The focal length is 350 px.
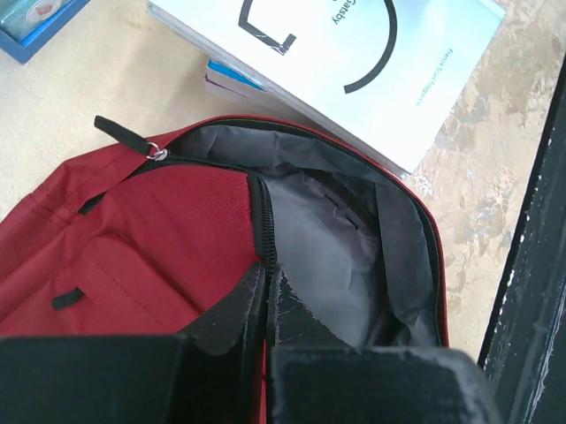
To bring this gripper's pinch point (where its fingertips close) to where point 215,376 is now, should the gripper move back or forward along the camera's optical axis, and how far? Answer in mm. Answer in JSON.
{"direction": "back", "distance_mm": 102}

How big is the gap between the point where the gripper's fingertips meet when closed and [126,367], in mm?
117

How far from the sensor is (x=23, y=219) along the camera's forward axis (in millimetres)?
293

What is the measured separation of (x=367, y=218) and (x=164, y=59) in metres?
0.25

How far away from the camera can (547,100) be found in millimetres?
386

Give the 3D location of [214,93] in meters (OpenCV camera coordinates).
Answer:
(-0.072, -0.118, 0.333)

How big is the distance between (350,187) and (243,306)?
248 millimetres

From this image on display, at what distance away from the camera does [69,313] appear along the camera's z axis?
29.5 centimetres

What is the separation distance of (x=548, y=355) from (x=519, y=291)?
72 mm

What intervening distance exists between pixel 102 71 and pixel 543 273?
49.5cm

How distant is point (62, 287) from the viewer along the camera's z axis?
29.6 cm

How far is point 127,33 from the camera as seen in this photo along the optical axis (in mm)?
330

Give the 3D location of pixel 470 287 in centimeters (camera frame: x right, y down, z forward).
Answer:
(19.0, 7.6, 35.9)

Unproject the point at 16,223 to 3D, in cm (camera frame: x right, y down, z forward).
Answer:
(-23.3, 0.7, 29.1)

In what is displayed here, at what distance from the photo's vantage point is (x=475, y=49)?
9.72 inches

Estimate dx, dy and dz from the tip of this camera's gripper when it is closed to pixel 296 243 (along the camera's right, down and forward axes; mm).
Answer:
(16, 2, 174)

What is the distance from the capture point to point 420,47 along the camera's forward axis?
0.24 metres

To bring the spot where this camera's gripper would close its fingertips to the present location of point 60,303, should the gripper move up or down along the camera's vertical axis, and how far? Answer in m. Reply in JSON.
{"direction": "down", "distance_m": 0.052}

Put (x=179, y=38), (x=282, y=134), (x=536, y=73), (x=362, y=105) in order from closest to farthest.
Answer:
(x=362, y=105) → (x=282, y=134) → (x=179, y=38) → (x=536, y=73)

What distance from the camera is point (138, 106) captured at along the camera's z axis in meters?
0.33

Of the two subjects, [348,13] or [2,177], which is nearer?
[348,13]

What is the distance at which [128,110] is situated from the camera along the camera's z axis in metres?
0.33

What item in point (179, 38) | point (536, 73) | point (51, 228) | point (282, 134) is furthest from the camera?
point (536, 73)

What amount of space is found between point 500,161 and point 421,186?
0.10 m

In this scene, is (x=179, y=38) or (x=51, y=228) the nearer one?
(x=51, y=228)

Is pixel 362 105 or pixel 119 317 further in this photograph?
pixel 119 317

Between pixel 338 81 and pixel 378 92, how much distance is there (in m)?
0.03
